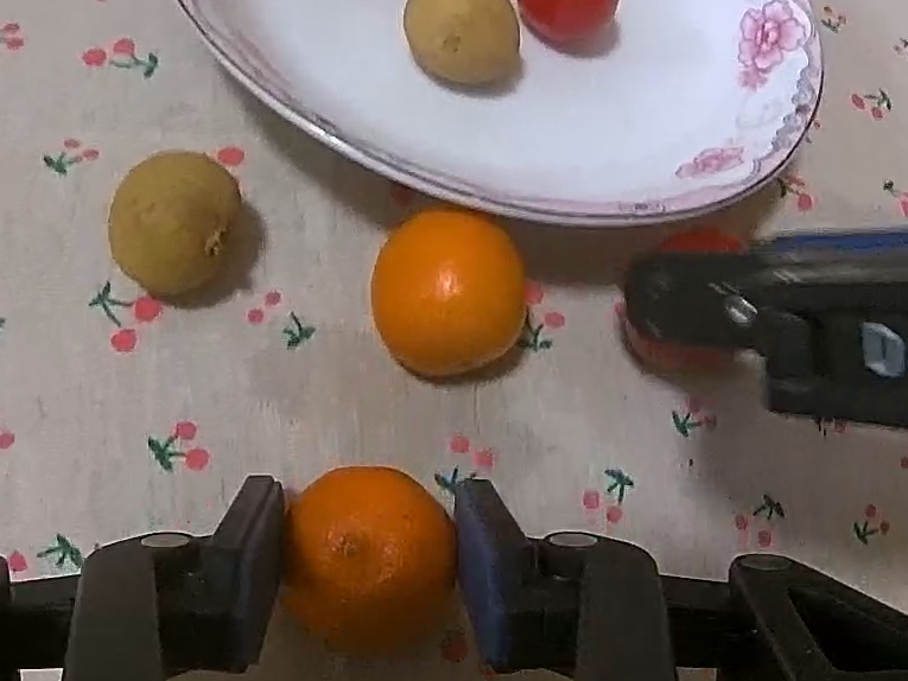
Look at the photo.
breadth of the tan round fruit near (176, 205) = 26 millimeters
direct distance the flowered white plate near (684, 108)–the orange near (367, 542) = 161 millimeters
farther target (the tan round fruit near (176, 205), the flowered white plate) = the flowered white plate
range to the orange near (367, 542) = 144 millimeters
